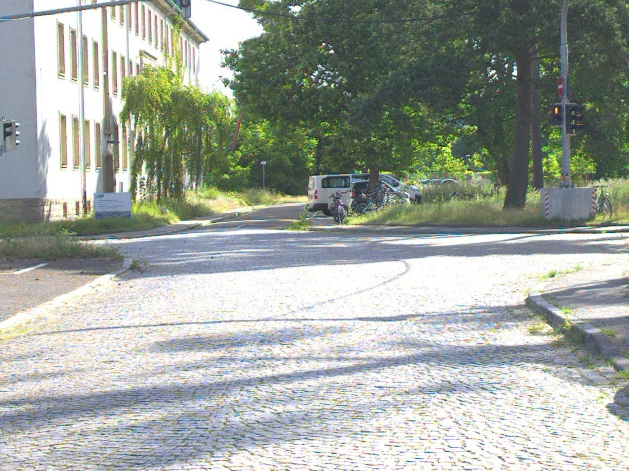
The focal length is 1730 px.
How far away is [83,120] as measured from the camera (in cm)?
6700

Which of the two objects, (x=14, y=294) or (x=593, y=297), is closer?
(x=593, y=297)

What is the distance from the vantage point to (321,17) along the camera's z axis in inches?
2643

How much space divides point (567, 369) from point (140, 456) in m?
5.31

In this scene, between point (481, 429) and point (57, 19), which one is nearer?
point (481, 429)

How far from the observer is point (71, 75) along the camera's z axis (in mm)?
64747

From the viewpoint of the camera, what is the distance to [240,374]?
13518mm

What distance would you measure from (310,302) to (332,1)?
51.7 m

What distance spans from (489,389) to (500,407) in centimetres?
87

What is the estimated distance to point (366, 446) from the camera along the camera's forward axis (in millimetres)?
9717

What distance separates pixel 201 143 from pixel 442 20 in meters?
26.7

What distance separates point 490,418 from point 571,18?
42.1 m

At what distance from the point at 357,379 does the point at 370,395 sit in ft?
3.34

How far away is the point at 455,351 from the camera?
15055mm

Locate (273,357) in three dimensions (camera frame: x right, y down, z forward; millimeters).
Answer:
(-353, 1031, 14769)

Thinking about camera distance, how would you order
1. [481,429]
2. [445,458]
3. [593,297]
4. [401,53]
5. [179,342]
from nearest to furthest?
[445,458] → [481,429] → [179,342] → [593,297] → [401,53]

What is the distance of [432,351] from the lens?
49.5ft

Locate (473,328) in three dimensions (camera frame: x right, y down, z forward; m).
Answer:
(1.59, 0.93, 17.25)

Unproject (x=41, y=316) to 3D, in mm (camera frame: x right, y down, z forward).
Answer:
(-3318, 982, 21209)

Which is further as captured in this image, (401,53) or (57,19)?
(401,53)

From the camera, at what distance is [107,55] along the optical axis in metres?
73.8

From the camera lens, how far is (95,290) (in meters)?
25.2

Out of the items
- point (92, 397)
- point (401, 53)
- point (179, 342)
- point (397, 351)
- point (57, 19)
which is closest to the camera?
point (92, 397)
